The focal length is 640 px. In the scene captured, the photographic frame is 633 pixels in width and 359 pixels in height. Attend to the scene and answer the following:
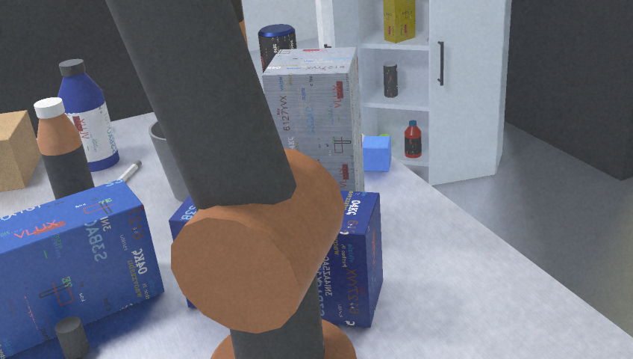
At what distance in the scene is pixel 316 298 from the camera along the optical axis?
43.3 cm

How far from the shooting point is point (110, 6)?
1.134 ft

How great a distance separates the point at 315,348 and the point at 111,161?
521 mm

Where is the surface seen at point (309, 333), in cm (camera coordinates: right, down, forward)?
(-0.5, 10.5, 43.4)

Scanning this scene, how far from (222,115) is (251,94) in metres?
0.022

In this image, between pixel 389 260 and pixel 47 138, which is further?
pixel 47 138

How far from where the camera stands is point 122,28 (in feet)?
1.138

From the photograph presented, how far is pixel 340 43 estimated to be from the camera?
217.3 cm

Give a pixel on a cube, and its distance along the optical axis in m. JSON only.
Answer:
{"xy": [377, 153], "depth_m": 0.779}

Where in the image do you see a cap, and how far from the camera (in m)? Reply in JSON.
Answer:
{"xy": [72, 337], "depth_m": 0.533}

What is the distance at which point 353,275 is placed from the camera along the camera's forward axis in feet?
1.714

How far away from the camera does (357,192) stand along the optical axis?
0.558m

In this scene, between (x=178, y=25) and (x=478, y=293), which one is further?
(x=478, y=293)

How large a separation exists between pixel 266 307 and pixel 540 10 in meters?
2.329

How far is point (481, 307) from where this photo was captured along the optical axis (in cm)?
55.7

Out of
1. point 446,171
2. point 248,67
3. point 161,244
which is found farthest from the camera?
point 446,171

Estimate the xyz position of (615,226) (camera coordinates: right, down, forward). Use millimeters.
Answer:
(954, 149, 2043)

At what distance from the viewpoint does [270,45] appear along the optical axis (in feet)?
2.935

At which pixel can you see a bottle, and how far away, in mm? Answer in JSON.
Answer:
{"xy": [61, 149], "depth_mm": 717}

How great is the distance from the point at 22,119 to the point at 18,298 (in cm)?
39.5
